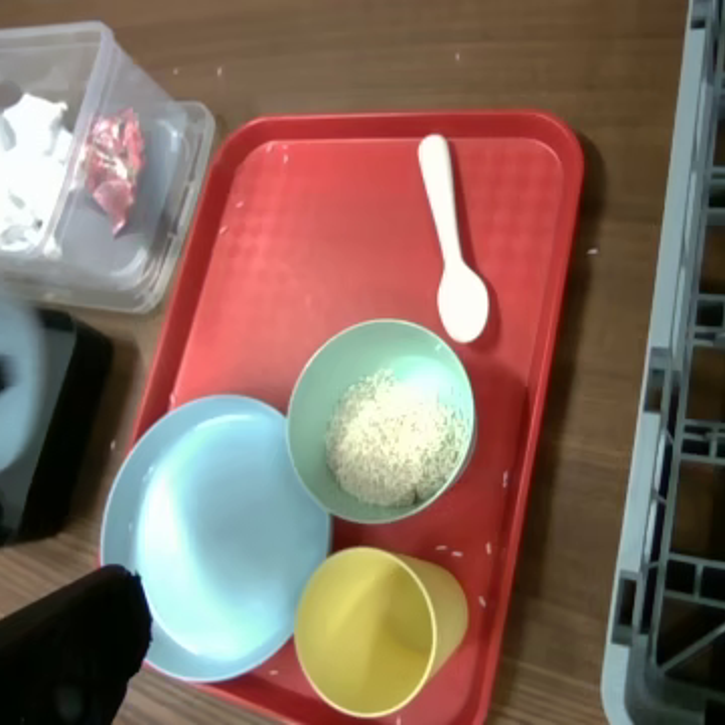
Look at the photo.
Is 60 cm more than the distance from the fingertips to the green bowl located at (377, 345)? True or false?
true
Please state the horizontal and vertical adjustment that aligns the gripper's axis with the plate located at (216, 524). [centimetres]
left: 16.1 cm / down: 21.7 cm
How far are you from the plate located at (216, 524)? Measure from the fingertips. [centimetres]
39.5 cm
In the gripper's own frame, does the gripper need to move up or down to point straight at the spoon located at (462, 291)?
down
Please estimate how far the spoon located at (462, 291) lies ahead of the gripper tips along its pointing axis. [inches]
13.0 in
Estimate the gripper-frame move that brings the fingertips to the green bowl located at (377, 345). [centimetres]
left: 4.6 cm / down: 8.8 cm / forward: 30.1 cm
